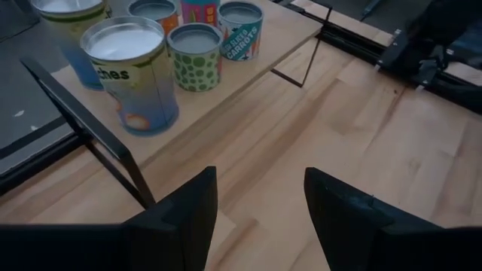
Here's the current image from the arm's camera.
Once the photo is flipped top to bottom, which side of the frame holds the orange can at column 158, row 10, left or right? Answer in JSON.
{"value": "left"}

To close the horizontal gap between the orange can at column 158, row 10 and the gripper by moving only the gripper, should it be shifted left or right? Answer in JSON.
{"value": "left"}

